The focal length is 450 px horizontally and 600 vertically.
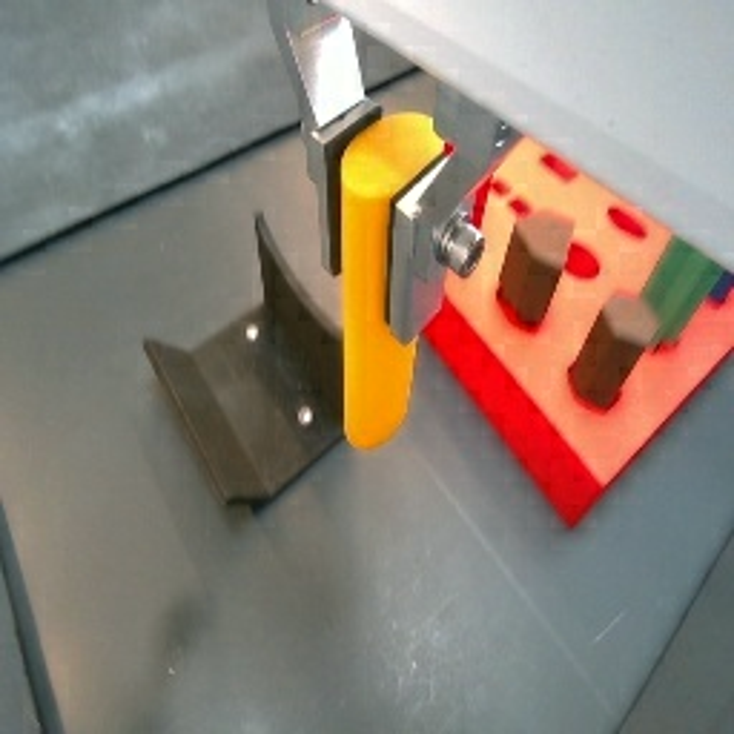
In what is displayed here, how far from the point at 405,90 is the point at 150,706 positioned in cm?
56.1

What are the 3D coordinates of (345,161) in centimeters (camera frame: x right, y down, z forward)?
(-0.4, -4.3, 12.5)

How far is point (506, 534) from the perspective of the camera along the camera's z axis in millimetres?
303

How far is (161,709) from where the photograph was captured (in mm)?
247

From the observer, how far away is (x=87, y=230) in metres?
0.431

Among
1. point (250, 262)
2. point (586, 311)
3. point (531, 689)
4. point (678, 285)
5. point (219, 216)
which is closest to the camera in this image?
point (531, 689)

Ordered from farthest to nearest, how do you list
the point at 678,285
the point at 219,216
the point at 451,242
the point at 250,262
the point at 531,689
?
the point at 219,216, the point at 250,262, the point at 678,285, the point at 531,689, the point at 451,242

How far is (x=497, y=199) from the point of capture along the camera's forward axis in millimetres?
395

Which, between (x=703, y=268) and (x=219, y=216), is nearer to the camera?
(x=703, y=268)

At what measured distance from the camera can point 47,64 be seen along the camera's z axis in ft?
1.357

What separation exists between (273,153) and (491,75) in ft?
1.541

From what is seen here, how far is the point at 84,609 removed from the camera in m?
0.270

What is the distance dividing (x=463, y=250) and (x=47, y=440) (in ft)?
1.096

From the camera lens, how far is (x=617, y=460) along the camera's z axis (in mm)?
276

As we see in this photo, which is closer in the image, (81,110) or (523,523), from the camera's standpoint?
(523,523)

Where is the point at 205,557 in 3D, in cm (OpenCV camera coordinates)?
(-9.9, 9.3, 28.8)

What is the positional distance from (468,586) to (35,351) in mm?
359

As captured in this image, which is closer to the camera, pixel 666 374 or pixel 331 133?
pixel 331 133

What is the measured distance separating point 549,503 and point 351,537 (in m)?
0.141

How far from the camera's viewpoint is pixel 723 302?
1.134 feet

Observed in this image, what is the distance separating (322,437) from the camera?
324 mm

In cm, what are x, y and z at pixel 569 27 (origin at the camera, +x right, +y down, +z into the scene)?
(2.9, -3.5, 6.1)

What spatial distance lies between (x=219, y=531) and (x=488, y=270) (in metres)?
0.245
